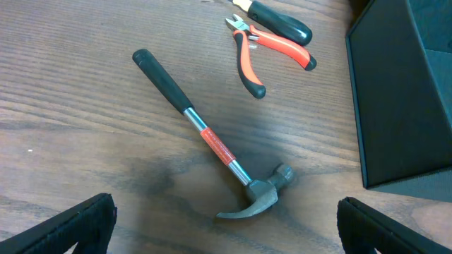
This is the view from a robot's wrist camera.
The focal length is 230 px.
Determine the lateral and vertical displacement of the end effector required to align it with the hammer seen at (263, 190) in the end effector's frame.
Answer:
Right 0.026 metres, then down 0.041 metres
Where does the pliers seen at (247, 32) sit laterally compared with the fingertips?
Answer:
Right 0.021 metres
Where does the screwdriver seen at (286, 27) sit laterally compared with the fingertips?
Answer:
Right 0.062 metres
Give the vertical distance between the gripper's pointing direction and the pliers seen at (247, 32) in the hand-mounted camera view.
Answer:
Up 0.056 metres
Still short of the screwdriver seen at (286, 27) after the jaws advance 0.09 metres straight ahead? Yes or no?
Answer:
Yes
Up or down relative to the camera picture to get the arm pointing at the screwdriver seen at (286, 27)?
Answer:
Up
